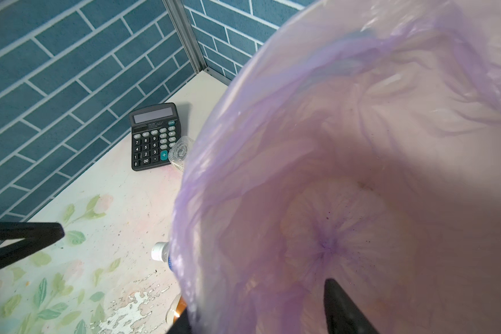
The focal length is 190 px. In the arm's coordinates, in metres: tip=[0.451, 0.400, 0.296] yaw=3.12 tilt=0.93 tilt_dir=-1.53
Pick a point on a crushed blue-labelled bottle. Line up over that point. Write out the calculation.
Crushed blue-labelled bottle: pixel (161, 250)
Going straight down, the gripper lands at: (278, 285)
Error right in the picture ≈ -0.201 m
Error up in the picture ≈ 0.053 m
Picture right, in the arm's axes = (cos(yaw), sin(yaw)) = (cos(3.12), sin(3.12)) = (-1.000, 0.022)
Picture up, in the arm's axes = (-sin(yaw), cos(yaw)) = (-0.022, -1.000)
Move = error right · picture right + error up · picture up = -0.201 · (-1.000, 0.022) + 0.053 · (-0.022, -1.000) = (0.200, -0.057) m
New position = tip + move = (0.451, 0.400) + (0.200, -0.057) = (0.651, 0.343) m
Length of the move = √(0.200² + (-0.057)²) = 0.208 m
Lined up before the move (within 0.02 m)? 0.208 ≥ 0.02, so no
